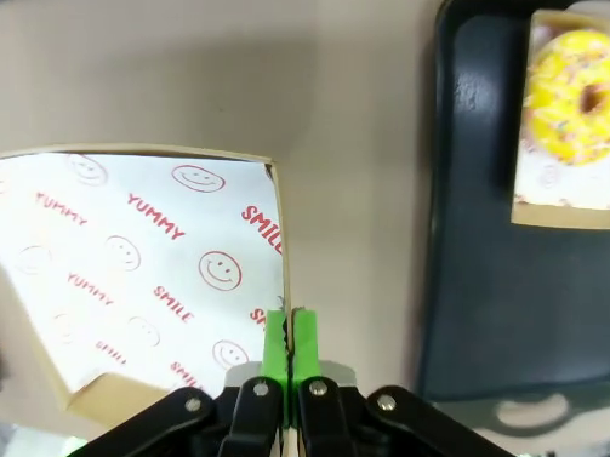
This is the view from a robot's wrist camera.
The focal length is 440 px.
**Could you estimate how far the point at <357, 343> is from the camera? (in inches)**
Around 15.2 inches.

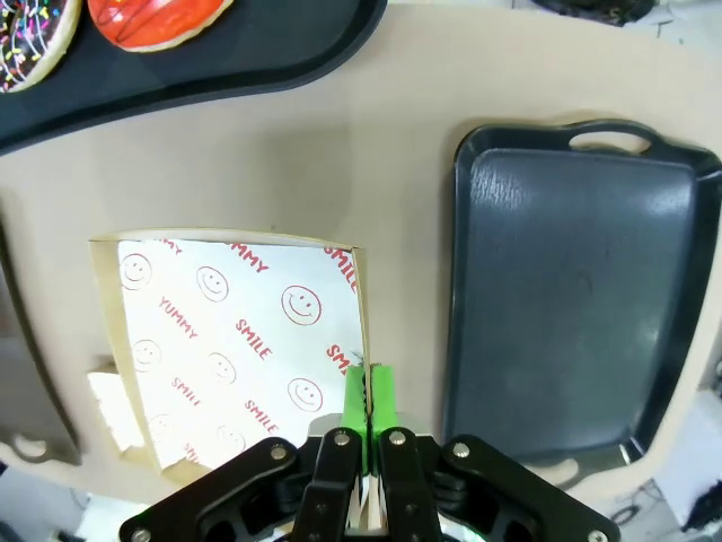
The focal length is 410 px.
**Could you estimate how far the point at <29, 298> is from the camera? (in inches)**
Around 14.7 inches.

